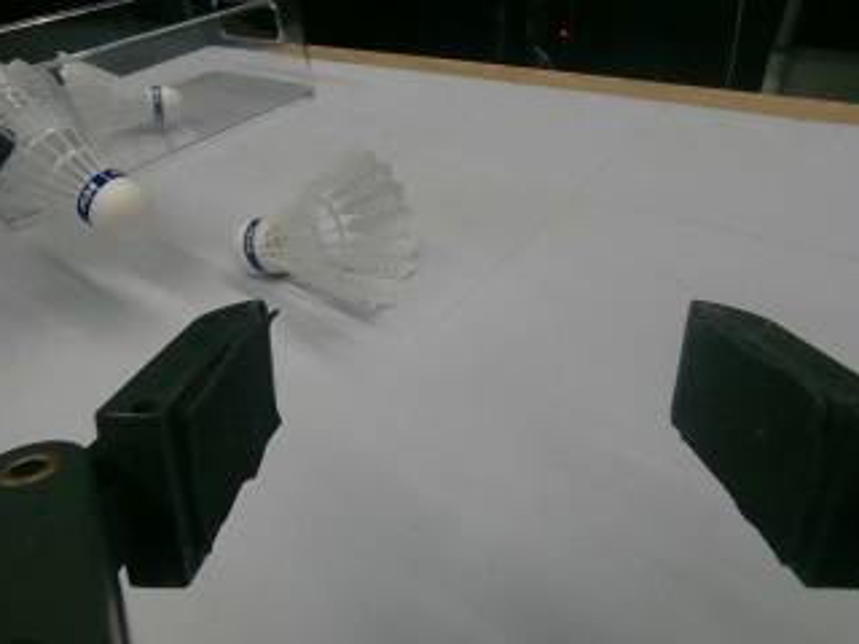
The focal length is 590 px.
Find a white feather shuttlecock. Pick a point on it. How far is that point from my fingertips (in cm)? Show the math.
Where the fingertips would meet: at (474, 355), depth ≈ 11.2 cm
White feather shuttlecock: at (119, 103), depth ≈ 34.8 cm
Ahead = object depth - fingertip depth = 34.8 - 11.2 = 23.6 cm
Right of the fingertips ≈ -19.5 cm
Down from the fingertips ≈ -13.8 cm
Straight-line distance = √(ahead² + right² + down²) = √(23.6² + (-19.5)² + (-13.8)²) = 33.6 cm
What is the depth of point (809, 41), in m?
1.417
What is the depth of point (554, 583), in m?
0.143
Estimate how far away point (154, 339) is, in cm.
23.8
